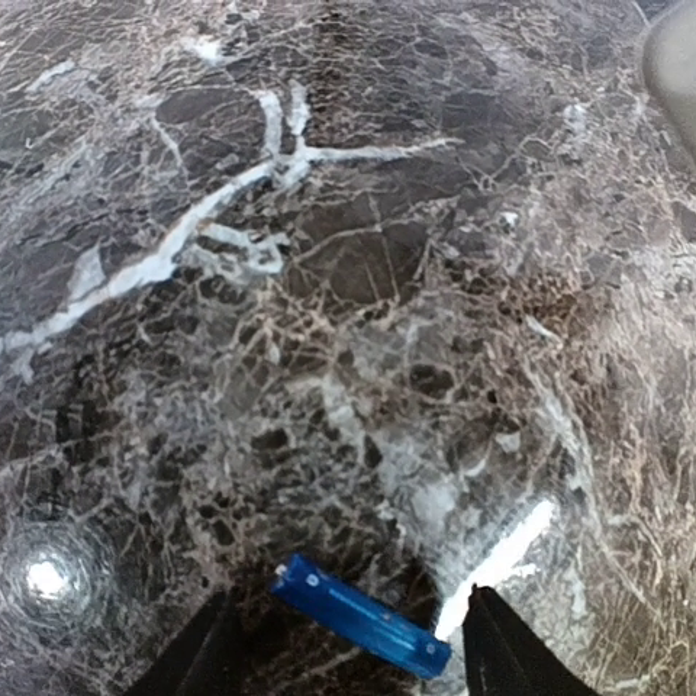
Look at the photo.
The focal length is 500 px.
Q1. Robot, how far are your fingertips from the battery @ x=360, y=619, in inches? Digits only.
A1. 0.1

